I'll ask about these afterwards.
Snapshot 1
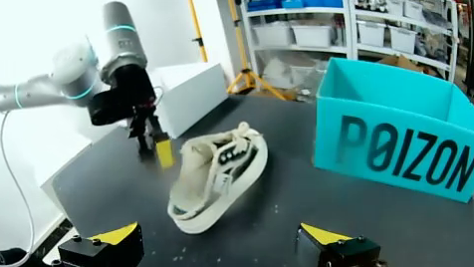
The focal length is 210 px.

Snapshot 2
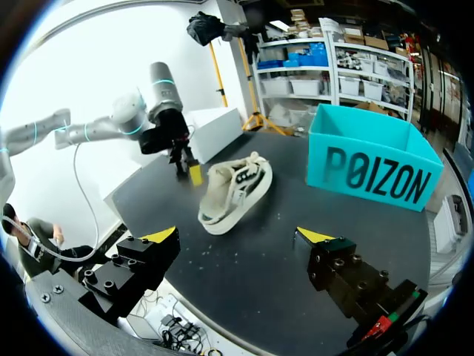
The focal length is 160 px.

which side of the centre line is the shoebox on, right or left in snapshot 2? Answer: right
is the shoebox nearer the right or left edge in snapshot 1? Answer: right
